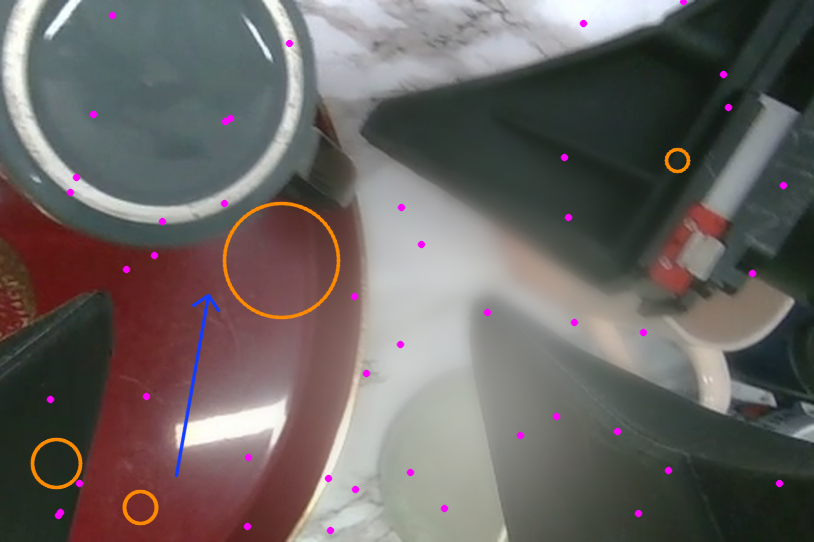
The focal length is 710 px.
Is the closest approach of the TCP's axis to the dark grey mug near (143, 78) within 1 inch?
no
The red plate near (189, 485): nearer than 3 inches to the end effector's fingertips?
no
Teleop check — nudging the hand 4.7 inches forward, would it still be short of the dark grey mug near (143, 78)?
no
